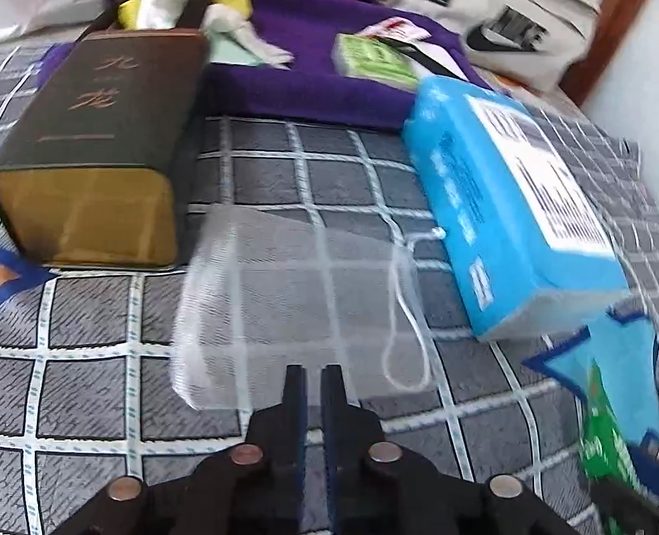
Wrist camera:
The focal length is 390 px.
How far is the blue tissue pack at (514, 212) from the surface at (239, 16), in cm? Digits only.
24.4
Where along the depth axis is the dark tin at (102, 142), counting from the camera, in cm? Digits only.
11.3
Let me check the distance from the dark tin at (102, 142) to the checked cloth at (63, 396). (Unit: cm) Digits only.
9.5
